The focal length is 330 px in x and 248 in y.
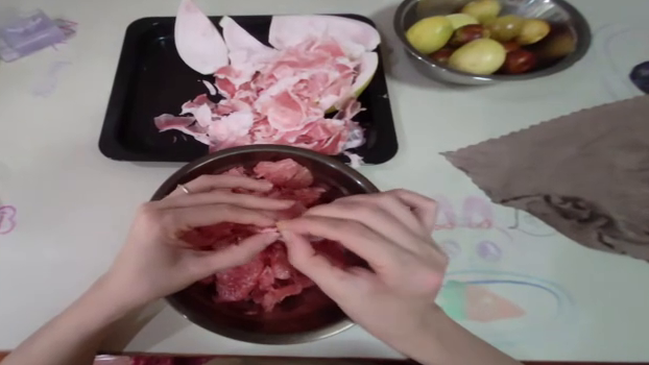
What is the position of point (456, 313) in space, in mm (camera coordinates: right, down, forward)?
(113, 161, 362)

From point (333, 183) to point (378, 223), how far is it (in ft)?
0.45

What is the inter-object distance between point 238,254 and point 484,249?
0.915ft

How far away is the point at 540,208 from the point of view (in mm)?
424

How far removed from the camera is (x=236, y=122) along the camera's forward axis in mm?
362

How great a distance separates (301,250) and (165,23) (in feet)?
1.41

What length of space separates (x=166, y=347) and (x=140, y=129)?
0.32m

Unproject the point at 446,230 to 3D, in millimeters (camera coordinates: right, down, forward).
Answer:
(115, 65, 397)

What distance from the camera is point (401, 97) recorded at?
0.45 meters

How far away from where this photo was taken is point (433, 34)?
1.408 ft

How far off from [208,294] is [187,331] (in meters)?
0.07

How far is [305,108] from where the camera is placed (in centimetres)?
36.0

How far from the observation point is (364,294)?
0.703 ft

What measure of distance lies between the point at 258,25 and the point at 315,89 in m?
0.22

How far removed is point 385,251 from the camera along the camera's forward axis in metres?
0.20

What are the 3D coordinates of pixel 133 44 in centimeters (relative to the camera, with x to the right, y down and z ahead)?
(-24.4, -24.5, 37.5)

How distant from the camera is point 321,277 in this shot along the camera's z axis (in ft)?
0.71

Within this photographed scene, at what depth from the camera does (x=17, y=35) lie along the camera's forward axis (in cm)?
35.3
